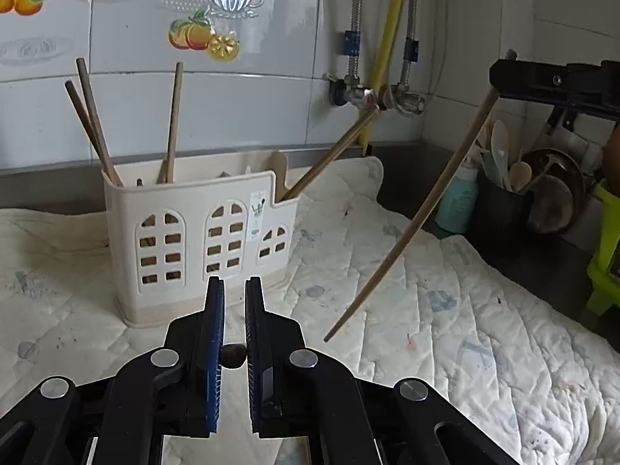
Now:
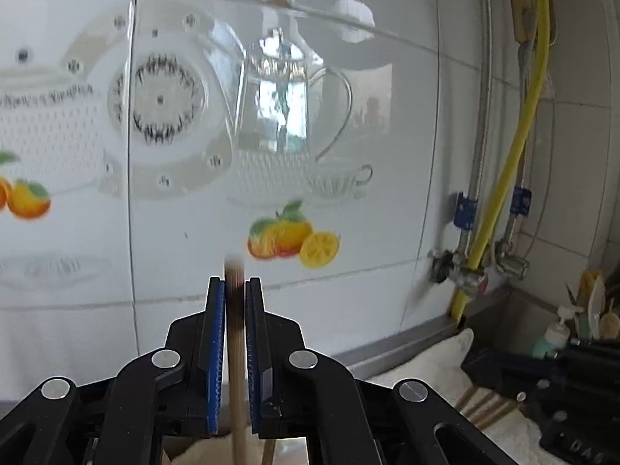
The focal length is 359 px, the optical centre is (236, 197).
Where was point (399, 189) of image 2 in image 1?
[288, 17]
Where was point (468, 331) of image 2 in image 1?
[376, 160]
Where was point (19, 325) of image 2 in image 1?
[7, 95]
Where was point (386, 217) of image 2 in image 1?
[278, 35]
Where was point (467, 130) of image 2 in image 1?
out of view
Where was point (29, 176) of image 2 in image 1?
out of view
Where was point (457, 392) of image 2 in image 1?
[371, 214]
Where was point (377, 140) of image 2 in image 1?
out of view
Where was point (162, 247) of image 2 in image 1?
[111, 33]
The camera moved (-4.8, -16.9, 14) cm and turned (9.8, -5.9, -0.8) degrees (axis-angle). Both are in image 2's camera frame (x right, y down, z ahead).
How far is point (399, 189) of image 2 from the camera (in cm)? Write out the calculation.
Same point in image 1: (288, 17)
Lens distortion: too large to triangulate
Depth ~ 36.0 cm
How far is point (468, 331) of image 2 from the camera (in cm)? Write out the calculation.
Same point in image 1: (376, 160)
Lens distortion: too large to triangulate
Depth ~ 44.3 cm
